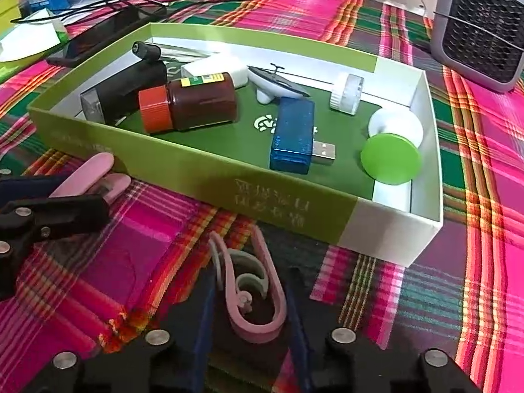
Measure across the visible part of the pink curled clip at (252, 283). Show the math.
Real size ≈ 2.0 cm
Endpoints: (224, 292), (278, 275)
Apparent size = sqrt((278 - 224)^2 + (292 - 275)^2) = 57 px
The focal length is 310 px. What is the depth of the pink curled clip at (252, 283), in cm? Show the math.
Depth = focal length * real size / apparent size = 310 * 2.0 / 57 = 10.9 cm
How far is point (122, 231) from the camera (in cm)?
14.4
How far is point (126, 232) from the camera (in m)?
0.143
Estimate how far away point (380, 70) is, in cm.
19.8
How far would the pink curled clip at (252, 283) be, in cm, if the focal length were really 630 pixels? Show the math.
Depth = focal length * real size / apparent size = 630 * 2.0 / 57 = 22.1 cm
